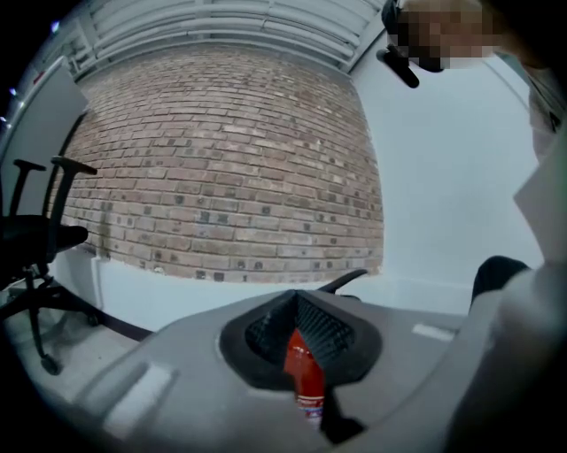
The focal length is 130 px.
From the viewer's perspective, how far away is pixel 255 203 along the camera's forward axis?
55.0cm

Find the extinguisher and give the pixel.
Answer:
(305, 380)

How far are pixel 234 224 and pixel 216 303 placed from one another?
1.073ft

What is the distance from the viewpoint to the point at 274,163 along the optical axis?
0.593 m

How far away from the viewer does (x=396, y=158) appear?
690 millimetres

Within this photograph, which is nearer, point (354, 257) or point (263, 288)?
point (263, 288)

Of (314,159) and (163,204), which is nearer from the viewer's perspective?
(163,204)

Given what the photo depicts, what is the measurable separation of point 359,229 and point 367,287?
35.1cm

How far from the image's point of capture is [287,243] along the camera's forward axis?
0.573m

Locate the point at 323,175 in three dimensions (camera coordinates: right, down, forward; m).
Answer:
(0.194, -0.260, 0.666)

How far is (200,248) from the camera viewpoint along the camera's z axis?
1.535 ft

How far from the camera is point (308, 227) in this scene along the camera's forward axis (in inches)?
23.98

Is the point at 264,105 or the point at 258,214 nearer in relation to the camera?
the point at 258,214

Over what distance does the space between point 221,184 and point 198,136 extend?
28.7cm

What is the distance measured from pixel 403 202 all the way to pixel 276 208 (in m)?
0.762

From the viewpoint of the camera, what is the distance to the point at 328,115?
744 millimetres

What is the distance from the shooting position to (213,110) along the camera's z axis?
52.6cm

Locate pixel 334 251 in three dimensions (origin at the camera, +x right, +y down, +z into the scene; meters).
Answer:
(0.237, 0.134, 0.638)
